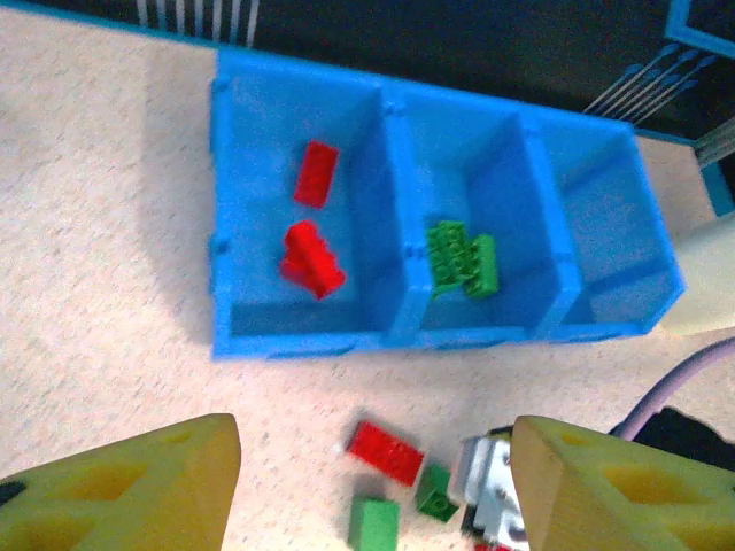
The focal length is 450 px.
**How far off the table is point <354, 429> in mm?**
0

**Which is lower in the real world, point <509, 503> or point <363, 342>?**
point <363, 342>

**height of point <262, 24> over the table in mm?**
23

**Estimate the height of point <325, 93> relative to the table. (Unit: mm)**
95

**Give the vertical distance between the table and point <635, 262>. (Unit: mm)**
69

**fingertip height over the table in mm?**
316

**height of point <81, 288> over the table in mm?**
0

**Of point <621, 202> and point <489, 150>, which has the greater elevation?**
point <621, 202>

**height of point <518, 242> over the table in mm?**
65

